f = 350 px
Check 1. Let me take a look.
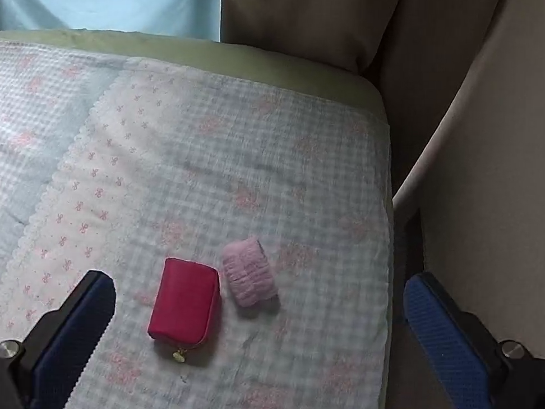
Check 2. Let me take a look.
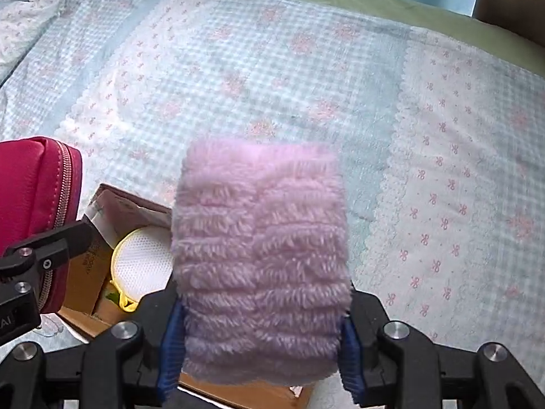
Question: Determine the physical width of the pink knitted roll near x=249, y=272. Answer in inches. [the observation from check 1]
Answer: About 2.2 inches

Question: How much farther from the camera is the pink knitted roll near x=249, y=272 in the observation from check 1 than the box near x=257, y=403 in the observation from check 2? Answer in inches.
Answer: 4.1 inches

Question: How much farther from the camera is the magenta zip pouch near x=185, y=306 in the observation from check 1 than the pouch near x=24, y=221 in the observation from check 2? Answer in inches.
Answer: 8.7 inches

